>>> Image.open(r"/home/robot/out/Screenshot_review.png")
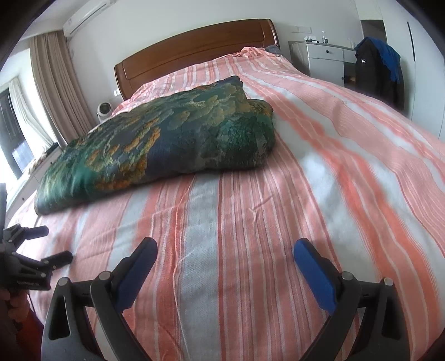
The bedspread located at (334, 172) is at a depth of 140mm.
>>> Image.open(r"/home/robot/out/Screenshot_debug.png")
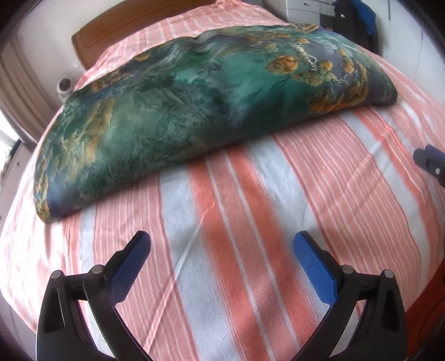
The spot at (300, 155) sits 150mm from the camera.
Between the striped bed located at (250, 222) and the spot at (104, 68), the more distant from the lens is the spot at (104, 68).
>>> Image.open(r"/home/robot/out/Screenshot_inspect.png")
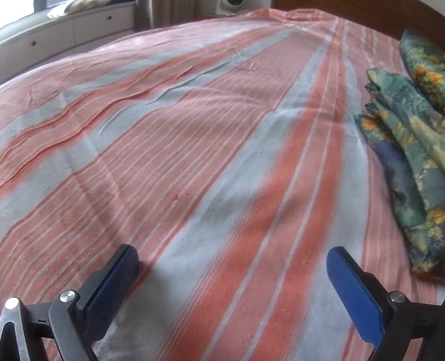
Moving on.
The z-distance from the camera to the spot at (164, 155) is 129mm.
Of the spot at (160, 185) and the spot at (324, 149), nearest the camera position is the spot at (160, 185).
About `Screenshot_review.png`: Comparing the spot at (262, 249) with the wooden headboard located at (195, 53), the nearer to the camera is the spot at (262, 249).
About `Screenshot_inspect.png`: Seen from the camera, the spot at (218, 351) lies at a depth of 65mm.
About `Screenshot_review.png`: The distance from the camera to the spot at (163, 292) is 99mm.
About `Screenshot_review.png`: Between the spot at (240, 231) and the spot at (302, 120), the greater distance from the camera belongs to the spot at (302, 120).
